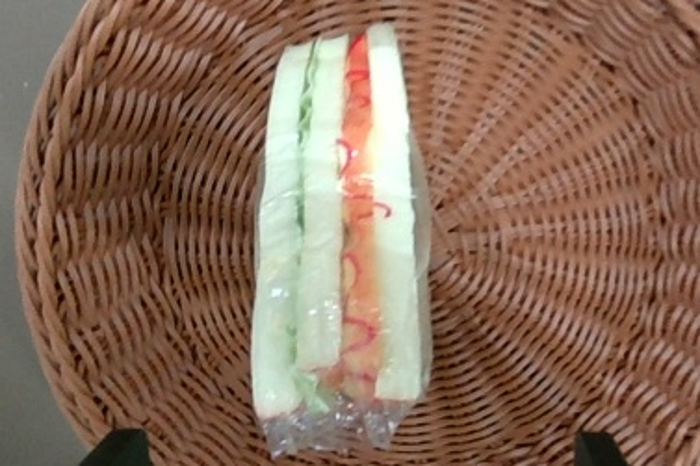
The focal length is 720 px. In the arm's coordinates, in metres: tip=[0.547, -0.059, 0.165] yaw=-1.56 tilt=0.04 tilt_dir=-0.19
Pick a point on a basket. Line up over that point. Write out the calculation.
Basket: at (598, 119)
Going straight down, the gripper lands at: (376, 381)
Gap right in the picture ≈ 0.090 m
Gap up in the picture ≈ 0.072 m
Picture right, in the arm's axes = (cos(yaw), sin(yaw)) = (cos(-1.56), sin(-1.56)) = (0.011, -1.000)
Picture up, in the arm's axes = (-sin(yaw), cos(yaw)) = (1.000, 0.011)
Move = gap right * picture right + gap up * picture up = 0.090 * (0.011, -1.000) + 0.072 * (1.000, 0.011) = (0.073, -0.089) m
Target = tip + move = (0.547, -0.059) + (0.073, -0.089) = (0.620, -0.148) m
Distance to move = sqrt(0.073^2 + (-0.089)^2) = 0.115 m
Lined up before moving (within 0.02 m)? 0.115 >= 0.02, so no
